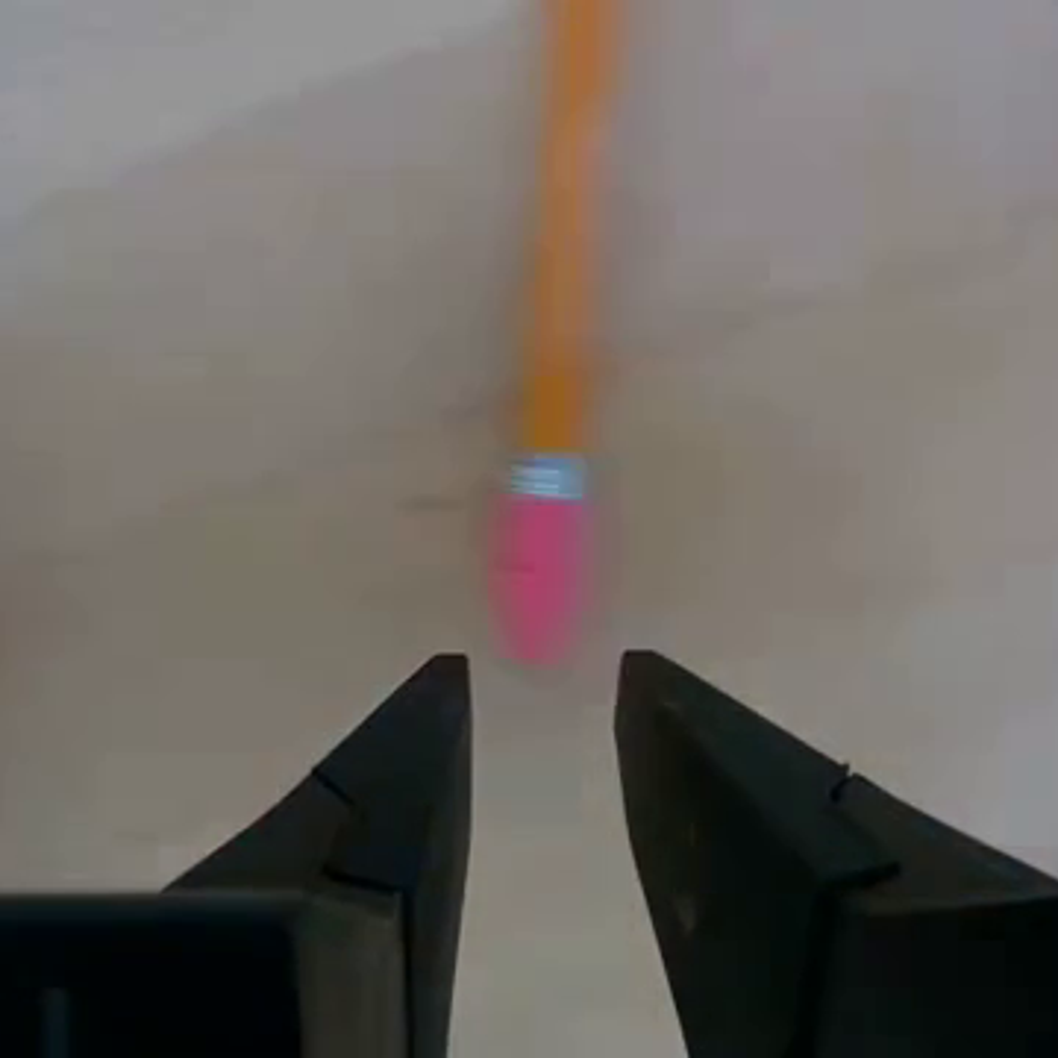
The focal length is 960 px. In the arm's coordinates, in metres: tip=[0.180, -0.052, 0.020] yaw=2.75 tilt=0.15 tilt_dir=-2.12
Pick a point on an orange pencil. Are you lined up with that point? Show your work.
Orange pencil: at (542, 518)
Going straight down, the gripper lands at: (513, 628)
Error right in the picture ≈ 0.004 m
Error up in the picture ≈ 0.017 m
Picture right, in the arm's axes = (cos(yaw), sin(yaw)) = (cos(2.75), sin(2.75)) = (-0.924, 0.382)
Picture up, in the arm's axes = (-sin(yaw), cos(yaw)) = (-0.382, -0.924)
Move = error right × picture right + error up × picture up = 0.004 × (-0.924, 0.382) + 0.017 × (-0.382, -0.924) = (-0.010, -0.014) m
Goal = tip + move = (0.180, -0.052) + (-0.010, -0.014) = (0.170, -0.066) m
Length of the move = √((-0.010)² + (-0.014)²) = 0.017 m
Lined up (within 0.02 m)? 0.017 < 0.02, so yes
